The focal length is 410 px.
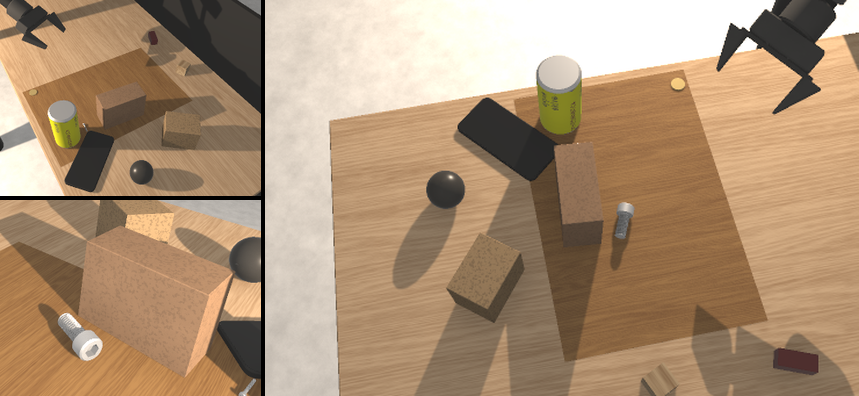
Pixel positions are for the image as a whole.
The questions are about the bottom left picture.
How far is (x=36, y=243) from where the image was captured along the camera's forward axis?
551mm

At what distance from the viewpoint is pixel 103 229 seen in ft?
1.847

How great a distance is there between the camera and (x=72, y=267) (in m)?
0.514

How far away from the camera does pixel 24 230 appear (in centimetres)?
57.8

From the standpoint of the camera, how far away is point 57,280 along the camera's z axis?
484mm

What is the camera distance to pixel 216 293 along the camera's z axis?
0.356 m

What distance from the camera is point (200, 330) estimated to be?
36.3cm
